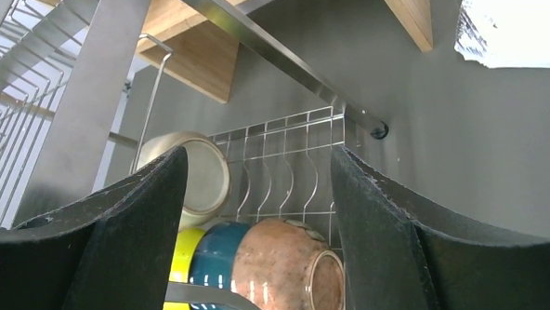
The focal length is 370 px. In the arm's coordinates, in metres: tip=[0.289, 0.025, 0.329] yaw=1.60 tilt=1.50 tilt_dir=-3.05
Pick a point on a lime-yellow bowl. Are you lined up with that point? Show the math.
Lime-yellow bowl: pixel (179, 266)
Where the gripper would land if lowered straight down: (467, 265)
Error right in the image ~ -0.277 m
Error up in the image ~ 0.013 m
Image right, in the arm's axes = (cos(yaw), sin(yaw)) = (cos(1.60), sin(1.60)) = (-0.029, 1.000)
Image up, in the arm's axes = (-sin(yaw), cos(yaw)) = (-1.000, -0.029)
Move = error right * image right + error up * image up = -0.277 * (-0.029, 1.000) + 0.013 * (-1.000, -0.029) = (-0.005, -0.277) m
Target = tip + move = (0.289, 0.025) + (-0.005, -0.277) = (0.284, -0.252) m
Distance to move = sqrt((-0.005)**2 + (-0.277)**2) = 0.277 m
Lined up (within 0.02 m)? 0.277 >= 0.02, so no
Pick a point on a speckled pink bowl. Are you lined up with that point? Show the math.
Speckled pink bowl: pixel (287, 271)
Where the gripper would land if lowered straight down: (467, 265)
Error right in the image ~ -0.112 m
Error up in the image ~ -0.011 m
Image right, in the arm's axes = (cos(yaw), sin(yaw)) = (cos(1.60), sin(1.60)) = (-0.029, 1.000)
Image up, in the arm's axes = (-sin(yaw), cos(yaw)) = (-1.000, -0.029)
Move = error right * image right + error up * image up = -0.112 * (-0.029, 1.000) + (-0.011) * (-1.000, -0.029) = (0.014, -0.112) m
Target = tip + move = (0.289, 0.025) + (0.014, -0.112) = (0.303, -0.087) m
Distance to move = sqrt(0.014**2 + (-0.112)**2) = 0.113 m
Lined up (within 0.02 m)? 0.113 >= 0.02, so no
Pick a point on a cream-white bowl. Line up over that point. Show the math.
Cream-white bowl: pixel (208, 174)
Where the gripper would land if lowered straight down: (467, 265)
Error right in the image ~ -0.278 m
Error up in the image ~ 0.139 m
Image right, in the arm's axes = (cos(yaw), sin(yaw)) = (cos(1.60), sin(1.60)) = (-0.029, 1.000)
Image up, in the arm's axes = (-sin(yaw), cos(yaw)) = (-1.000, -0.029)
Move = error right * image right + error up * image up = -0.278 * (-0.029, 1.000) + 0.139 * (-1.000, -0.029) = (-0.131, -0.282) m
Target = tip + move = (0.289, 0.025) + (-0.131, -0.282) = (0.158, -0.257) m
Distance to move = sqrt((-0.131)**2 + (-0.282)**2) = 0.311 m
Lined up before moving (within 0.02 m)? 0.311 >= 0.02, so no
